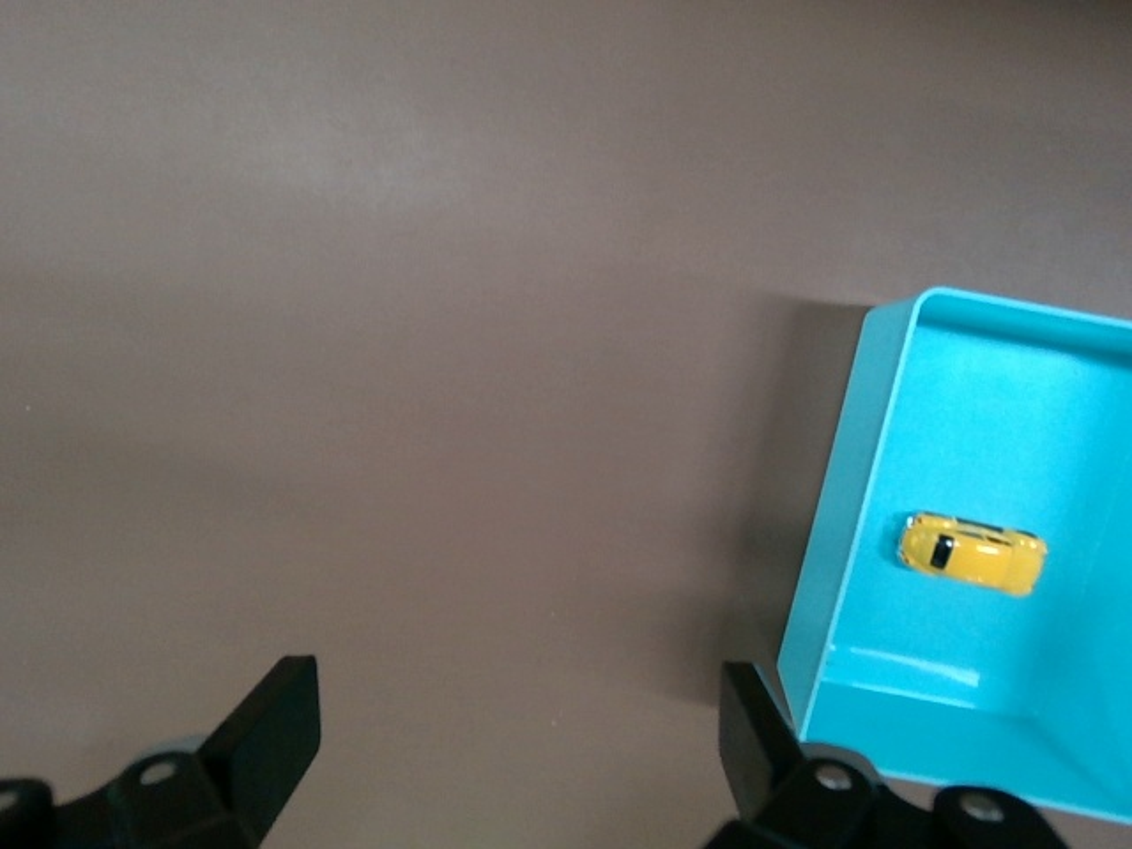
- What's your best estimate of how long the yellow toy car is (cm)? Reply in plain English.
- About 10.4 centimeters.
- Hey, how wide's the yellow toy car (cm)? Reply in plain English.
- My estimate is 4.7 centimeters.
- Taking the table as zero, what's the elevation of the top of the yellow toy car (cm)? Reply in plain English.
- Its top is 3.2 centimeters up.
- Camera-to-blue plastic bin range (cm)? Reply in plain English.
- That's 51.3 centimeters.
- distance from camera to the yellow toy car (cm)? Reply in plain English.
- It's 50.6 centimeters away.
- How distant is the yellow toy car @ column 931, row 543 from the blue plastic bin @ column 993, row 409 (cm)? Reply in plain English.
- Roughly 11.3 centimeters.
